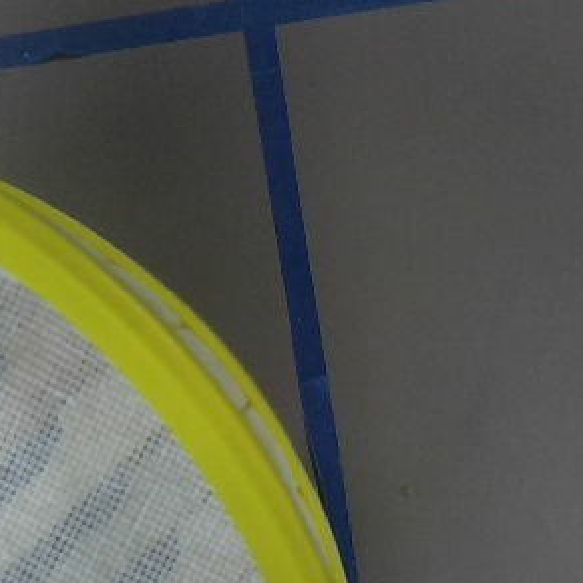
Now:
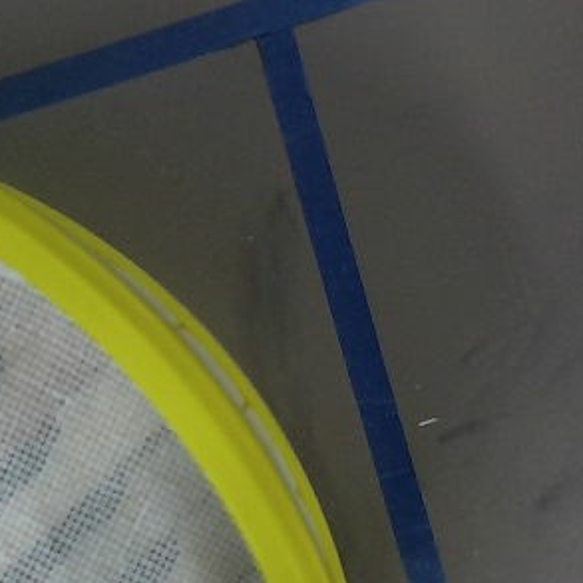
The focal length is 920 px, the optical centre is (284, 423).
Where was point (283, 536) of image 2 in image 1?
moved
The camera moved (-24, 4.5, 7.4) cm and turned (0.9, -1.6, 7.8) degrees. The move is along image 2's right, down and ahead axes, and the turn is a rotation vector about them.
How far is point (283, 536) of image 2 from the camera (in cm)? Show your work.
Match in image 1: it moved, so can't triangulate
Depth by eye: about 12.4 cm
